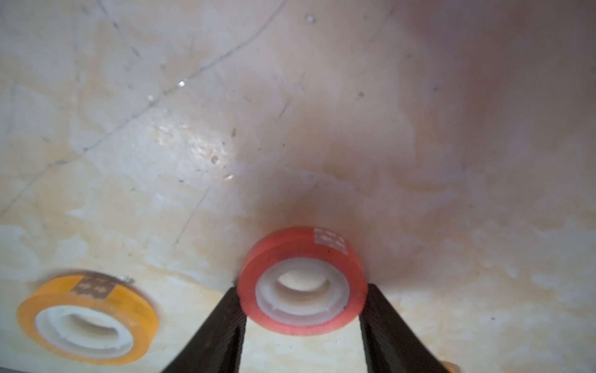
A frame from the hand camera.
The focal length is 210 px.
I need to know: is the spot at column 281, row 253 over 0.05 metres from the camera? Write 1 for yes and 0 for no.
1

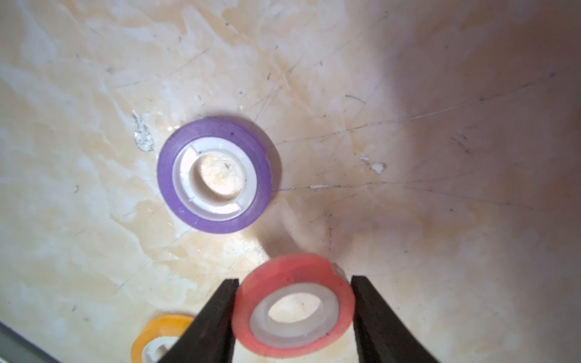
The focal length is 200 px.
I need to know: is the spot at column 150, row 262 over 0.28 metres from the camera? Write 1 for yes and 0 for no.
0

